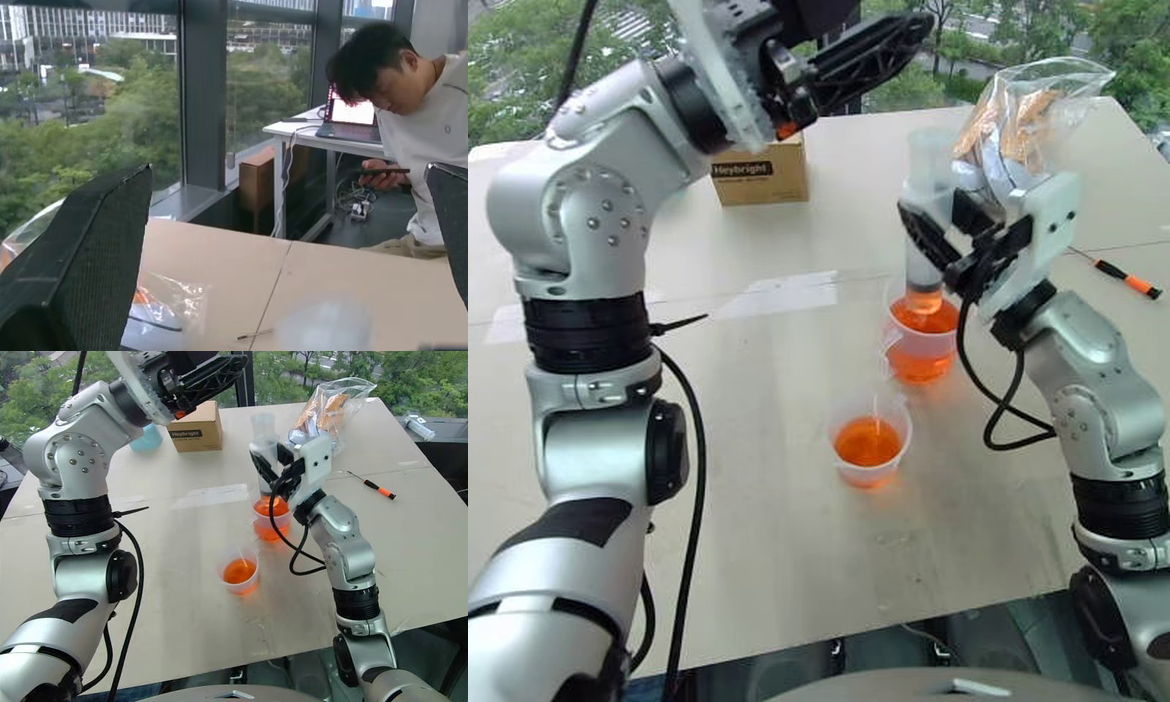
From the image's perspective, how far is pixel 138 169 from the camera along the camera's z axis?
97 mm

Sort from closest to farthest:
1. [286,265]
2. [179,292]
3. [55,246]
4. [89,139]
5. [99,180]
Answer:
[55,246]
[99,180]
[179,292]
[286,265]
[89,139]

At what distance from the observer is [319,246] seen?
0.667 m

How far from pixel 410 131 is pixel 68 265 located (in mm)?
1152

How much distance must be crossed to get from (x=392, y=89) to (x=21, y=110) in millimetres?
951

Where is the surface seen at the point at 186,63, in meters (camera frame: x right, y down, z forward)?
(-0.181, -0.427, 1.554)

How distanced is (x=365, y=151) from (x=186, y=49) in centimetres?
76.2

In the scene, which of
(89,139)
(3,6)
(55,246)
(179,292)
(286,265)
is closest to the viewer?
(55,246)

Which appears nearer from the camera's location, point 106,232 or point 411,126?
point 106,232

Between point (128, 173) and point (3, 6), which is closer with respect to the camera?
point (128, 173)

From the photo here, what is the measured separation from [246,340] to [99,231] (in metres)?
0.438

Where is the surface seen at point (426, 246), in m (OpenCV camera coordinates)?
(0.493, 0.181, 1.032)

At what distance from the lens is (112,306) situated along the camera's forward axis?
0.249 feet

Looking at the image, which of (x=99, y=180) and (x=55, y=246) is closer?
(x=55, y=246)

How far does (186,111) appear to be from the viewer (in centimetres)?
161.0

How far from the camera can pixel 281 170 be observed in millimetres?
1684

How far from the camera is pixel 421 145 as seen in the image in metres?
1.068

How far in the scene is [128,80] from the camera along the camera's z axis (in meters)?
1.356

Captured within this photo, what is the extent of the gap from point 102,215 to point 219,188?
5.205 ft

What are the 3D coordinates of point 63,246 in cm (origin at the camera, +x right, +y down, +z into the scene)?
(-2.6, 1.1, 6.5)

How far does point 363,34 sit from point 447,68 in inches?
9.17

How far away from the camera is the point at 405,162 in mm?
1118

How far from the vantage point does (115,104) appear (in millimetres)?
1325
